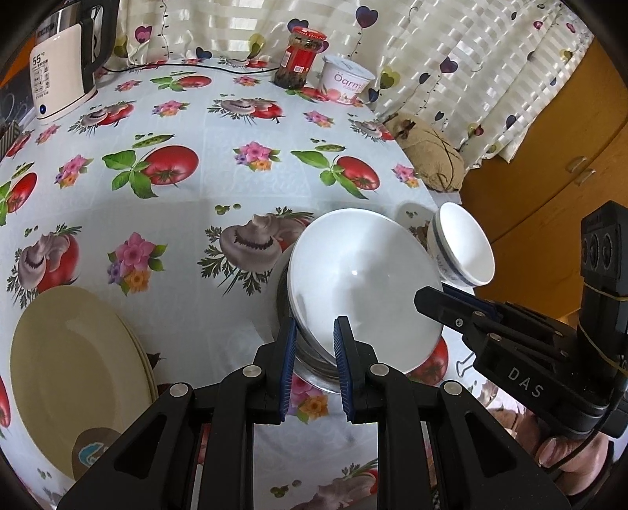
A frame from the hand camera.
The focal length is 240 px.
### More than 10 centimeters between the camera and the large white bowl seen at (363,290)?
yes

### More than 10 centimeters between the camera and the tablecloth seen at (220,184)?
yes

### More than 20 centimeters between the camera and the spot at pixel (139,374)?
no

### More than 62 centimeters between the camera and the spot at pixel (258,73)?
no

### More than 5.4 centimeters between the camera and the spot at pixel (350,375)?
yes

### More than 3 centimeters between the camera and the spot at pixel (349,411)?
yes

